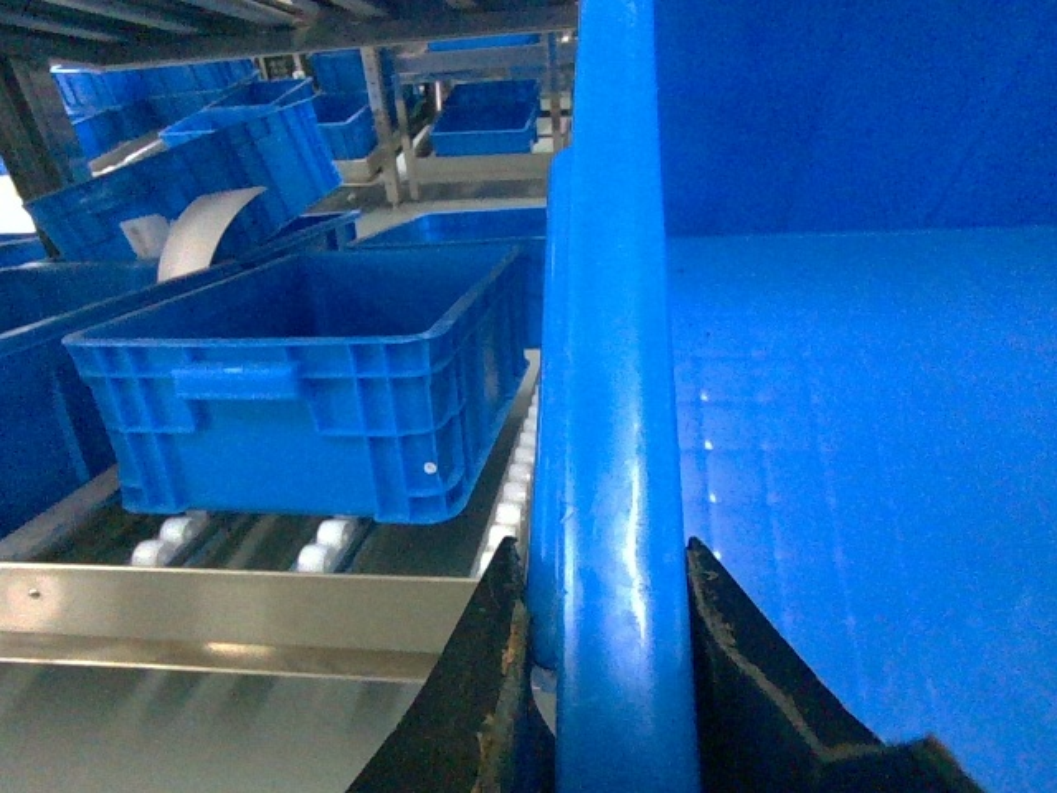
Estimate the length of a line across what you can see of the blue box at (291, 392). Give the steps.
Physical size ≈ 43.2 cm
Endpoints: (98, 404), (522, 378)
Size in the image = √((522 − 98)² + (404 − 378)²) = 425 px
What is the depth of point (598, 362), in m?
0.094
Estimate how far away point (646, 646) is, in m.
0.075
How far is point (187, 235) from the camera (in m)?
0.848
